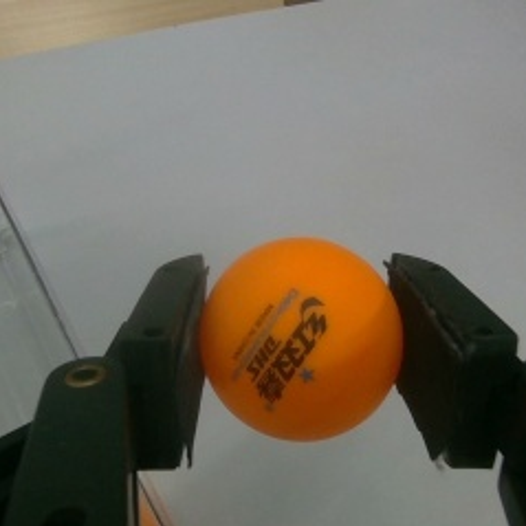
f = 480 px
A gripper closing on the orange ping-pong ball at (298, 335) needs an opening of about 3.6 cm.
